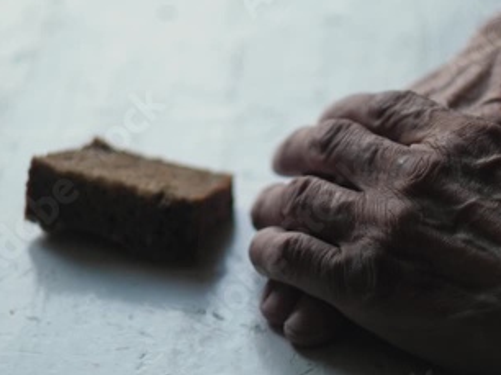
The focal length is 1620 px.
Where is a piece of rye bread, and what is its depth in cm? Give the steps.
Pixel: (128, 200)
Edge pixels: (27, 184), (230, 218)
Size in pixels = sqrt((230 - 27)^2 + (218 - 184)^2) = 206 px
Physical size ≈ 8.0 cm
Depth = focal length * physical size / size in pixels = 1620 * 8.0 / 206 = 62.9 cm
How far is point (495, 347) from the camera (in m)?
0.558
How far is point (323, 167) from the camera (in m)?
0.632
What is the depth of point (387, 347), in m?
0.591
